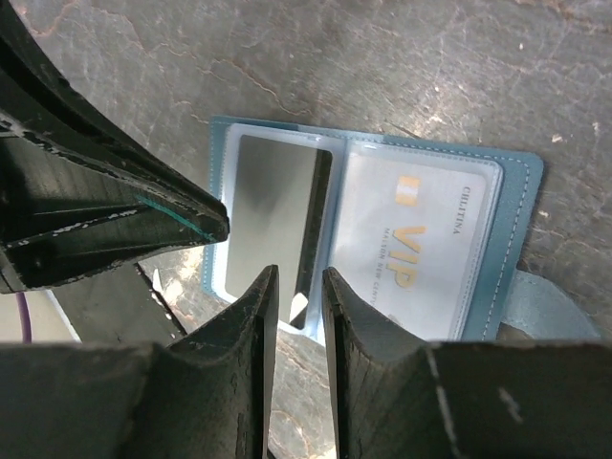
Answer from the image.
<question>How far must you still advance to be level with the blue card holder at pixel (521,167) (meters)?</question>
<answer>0.019 meters.</answer>
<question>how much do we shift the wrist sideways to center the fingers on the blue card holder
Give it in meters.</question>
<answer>Right: 0.079 meters.</answer>
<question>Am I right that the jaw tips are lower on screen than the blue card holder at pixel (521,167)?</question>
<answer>Yes.</answer>
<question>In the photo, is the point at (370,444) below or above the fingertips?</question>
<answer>Below.</answer>
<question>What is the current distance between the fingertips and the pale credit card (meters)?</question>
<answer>0.049 meters.</answer>
